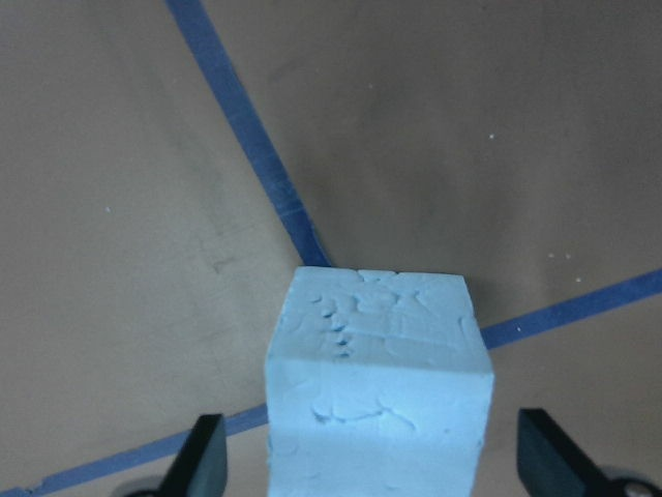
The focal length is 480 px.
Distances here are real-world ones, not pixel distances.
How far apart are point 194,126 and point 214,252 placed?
4.5cm

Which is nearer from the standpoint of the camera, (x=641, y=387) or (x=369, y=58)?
(x=369, y=58)

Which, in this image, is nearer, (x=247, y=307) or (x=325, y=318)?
(x=325, y=318)

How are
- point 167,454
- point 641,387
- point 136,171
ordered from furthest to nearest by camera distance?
point 167,454
point 641,387
point 136,171

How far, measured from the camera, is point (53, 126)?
160 mm

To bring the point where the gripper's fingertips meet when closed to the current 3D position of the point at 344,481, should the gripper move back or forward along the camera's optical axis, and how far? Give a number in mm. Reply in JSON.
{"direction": "back", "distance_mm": 24}

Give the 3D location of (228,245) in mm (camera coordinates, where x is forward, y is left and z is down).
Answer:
(173, 40, 0)

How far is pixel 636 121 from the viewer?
14.8cm

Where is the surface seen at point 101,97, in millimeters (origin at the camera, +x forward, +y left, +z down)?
(155, 76, -48)

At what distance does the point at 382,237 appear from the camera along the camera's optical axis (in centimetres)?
16.8

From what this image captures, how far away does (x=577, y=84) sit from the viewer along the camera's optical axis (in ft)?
0.474

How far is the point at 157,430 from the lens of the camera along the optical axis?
211mm

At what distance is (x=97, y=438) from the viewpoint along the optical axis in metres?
0.215

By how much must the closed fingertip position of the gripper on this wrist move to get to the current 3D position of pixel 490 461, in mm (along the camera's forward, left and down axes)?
(46, -55, 33)

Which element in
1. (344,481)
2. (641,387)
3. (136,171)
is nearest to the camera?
(344,481)

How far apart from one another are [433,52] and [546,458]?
116 millimetres

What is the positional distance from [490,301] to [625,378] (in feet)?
0.211

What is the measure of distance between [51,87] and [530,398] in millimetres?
208

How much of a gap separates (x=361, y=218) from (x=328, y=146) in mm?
27

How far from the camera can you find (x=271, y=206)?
16.6cm

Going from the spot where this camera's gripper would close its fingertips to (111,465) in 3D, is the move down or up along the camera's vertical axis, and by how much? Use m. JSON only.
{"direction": "down", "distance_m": 0.042}

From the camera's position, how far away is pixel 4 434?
8.57 inches

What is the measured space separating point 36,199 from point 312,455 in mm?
131

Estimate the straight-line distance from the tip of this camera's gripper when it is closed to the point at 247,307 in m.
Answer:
0.062

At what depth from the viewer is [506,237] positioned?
165mm

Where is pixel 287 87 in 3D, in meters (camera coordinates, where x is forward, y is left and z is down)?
(0.150, 0.016, -0.050)

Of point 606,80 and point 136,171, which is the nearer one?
point 606,80
